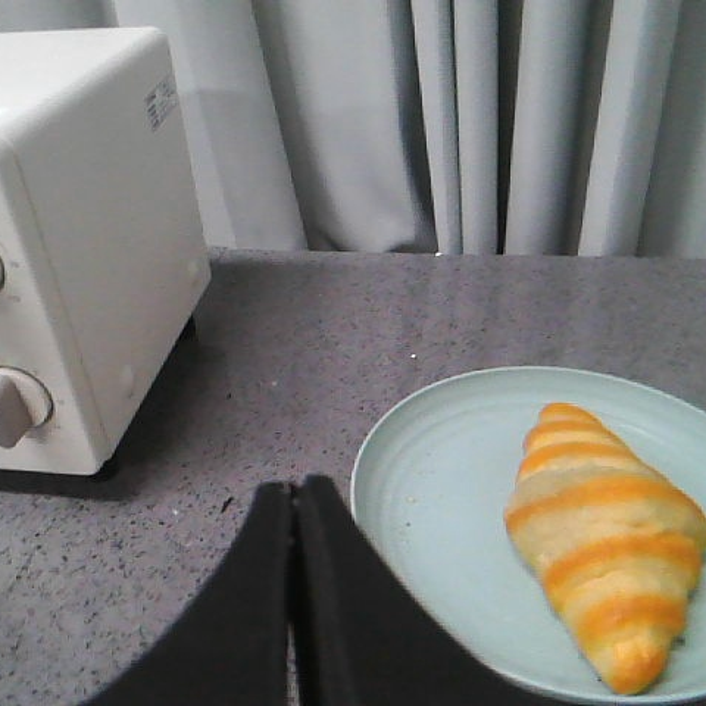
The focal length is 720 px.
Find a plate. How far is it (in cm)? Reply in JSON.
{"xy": [437, 462], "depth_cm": 39.2}
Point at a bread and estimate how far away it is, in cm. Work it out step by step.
Location: (611, 537)
Endpoints: (550, 600), (660, 473)
Size in pixels = √((660 - 550)² + (600 - 473)²) = 168 px
Real size ≈ 7.2 cm
Depth = focal length × real size / size in pixels = 720 × 7.2 / 168 = 30.9 cm
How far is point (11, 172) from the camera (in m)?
0.293
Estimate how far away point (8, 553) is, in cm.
37.0
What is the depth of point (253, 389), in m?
0.469
